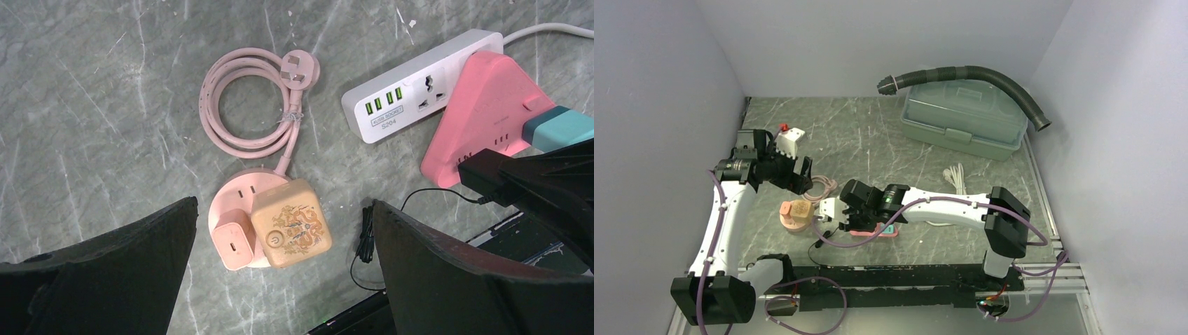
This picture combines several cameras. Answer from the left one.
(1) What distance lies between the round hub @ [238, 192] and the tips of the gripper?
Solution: About 0.155 metres.
